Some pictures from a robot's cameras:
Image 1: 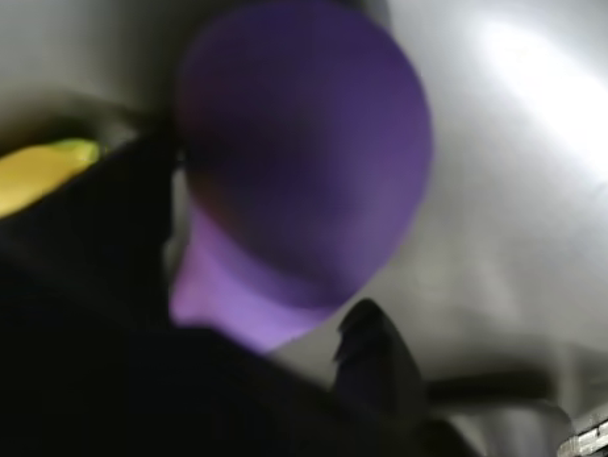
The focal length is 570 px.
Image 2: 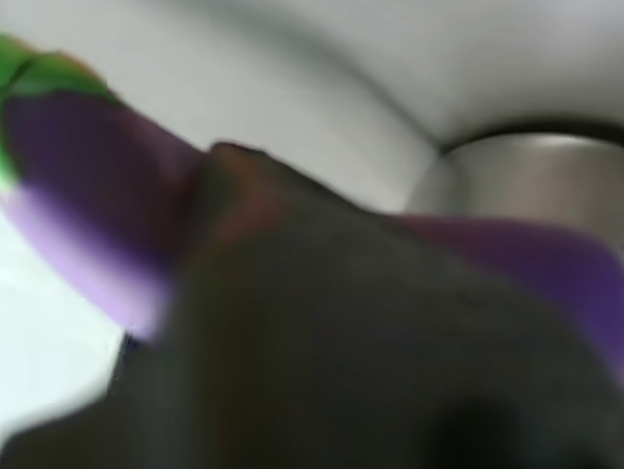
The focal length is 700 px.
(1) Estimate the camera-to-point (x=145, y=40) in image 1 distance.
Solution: Looks like 4.1 inches.
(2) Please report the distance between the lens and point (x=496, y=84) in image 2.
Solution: The camera is 10.1 inches from point (x=496, y=84) in image 2.
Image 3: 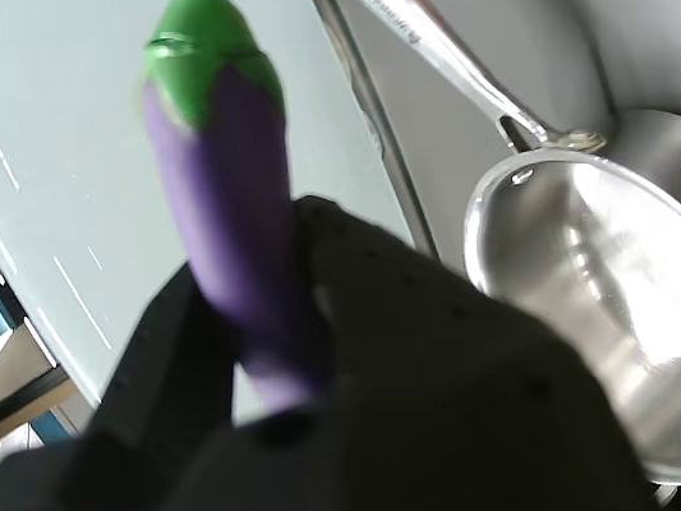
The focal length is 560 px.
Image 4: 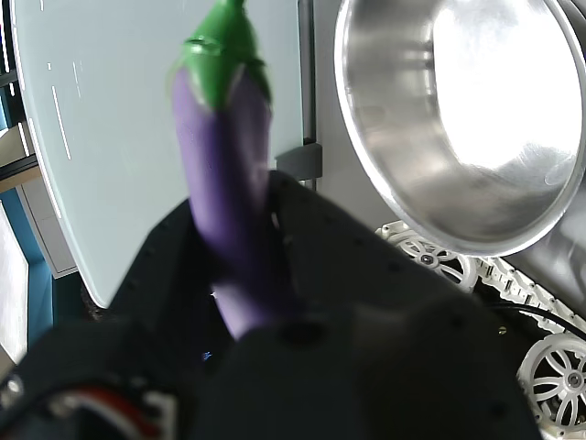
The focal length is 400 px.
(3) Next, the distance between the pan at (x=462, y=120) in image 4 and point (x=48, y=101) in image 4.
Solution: Best guess: 17.3 inches.
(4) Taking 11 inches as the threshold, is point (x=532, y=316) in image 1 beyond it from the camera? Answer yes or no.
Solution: no
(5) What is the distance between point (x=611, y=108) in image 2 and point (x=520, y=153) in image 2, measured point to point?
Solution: I'd say 1.6 inches.
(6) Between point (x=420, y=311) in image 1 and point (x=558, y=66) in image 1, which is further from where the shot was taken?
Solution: Farther: point (x=420, y=311) in image 1
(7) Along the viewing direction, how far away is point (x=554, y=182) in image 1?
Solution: It's about 5.8 inches away.
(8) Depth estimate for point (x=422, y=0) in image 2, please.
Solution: Maybe 9.2 inches.
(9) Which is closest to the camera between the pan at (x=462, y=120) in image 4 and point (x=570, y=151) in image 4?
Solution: Point (x=570, y=151) in image 4 is the nearer one.
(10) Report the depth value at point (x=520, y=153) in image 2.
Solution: Depth: 9.9 inches.
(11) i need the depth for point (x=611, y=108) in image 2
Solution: About 9.2 inches from the camera.
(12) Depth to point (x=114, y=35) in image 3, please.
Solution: 16.6 inches, roughly.
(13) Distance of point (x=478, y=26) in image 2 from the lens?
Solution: Roughly 9.2 inches.
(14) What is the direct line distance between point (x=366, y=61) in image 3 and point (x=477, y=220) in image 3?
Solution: I'd say 9.5 inches.
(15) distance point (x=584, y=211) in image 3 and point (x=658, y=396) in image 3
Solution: approx 5.6 inches
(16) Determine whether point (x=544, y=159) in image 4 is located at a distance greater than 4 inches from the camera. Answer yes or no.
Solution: yes
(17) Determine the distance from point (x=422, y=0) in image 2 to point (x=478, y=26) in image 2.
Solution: 0.9 inches
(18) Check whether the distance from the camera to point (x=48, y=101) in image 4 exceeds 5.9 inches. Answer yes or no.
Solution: yes
